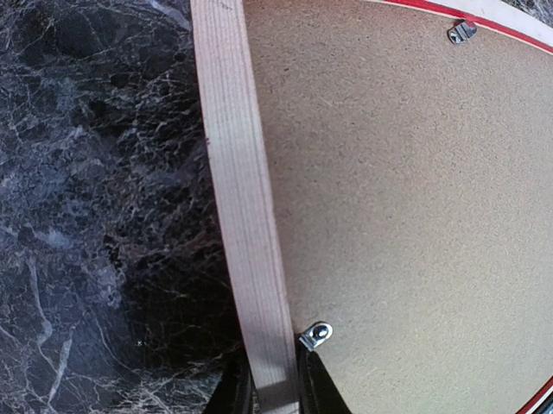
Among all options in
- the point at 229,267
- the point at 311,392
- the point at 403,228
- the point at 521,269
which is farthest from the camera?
the point at 521,269

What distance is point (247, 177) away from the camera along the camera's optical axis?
85mm

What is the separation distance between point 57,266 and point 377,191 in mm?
120

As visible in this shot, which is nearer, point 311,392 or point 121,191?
point 311,392

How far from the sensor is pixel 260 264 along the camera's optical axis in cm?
8.7

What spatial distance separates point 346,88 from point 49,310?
13.9 cm

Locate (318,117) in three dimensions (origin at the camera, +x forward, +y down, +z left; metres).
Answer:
(0.099, -0.031, -0.017)

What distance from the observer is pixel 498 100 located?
0.368 feet

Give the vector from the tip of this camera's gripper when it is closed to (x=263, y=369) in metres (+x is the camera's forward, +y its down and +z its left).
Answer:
(-0.007, -0.002, 0.004)

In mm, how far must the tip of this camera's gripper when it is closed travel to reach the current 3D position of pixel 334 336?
29

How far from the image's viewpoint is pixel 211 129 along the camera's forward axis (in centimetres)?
8.3

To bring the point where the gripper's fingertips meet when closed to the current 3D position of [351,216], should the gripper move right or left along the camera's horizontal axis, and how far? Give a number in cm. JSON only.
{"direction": "right", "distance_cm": 2.7}

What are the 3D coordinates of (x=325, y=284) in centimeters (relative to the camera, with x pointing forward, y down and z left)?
(10.6, 2.8, -2.1)

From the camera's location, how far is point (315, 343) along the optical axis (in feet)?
0.337

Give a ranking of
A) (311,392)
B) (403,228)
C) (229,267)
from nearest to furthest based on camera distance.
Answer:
(311,392) < (229,267) < (403,228)

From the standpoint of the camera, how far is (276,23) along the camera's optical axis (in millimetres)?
92

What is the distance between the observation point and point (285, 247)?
0.102 m

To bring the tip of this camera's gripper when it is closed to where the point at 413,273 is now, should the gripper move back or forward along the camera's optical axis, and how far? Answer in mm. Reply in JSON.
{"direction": "forward", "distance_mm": 21}

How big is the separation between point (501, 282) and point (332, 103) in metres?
0.136

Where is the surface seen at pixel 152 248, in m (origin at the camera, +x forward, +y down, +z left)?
(0.092, 0.013, 0.039)

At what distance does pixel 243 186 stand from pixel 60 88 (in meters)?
0.073

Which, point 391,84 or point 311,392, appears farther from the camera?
point 391,84

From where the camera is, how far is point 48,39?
0.074m

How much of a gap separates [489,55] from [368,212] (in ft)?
0.363

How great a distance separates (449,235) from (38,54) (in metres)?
0.181

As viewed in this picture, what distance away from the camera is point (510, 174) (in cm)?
11.8

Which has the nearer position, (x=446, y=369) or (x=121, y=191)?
(x=121, y=191)
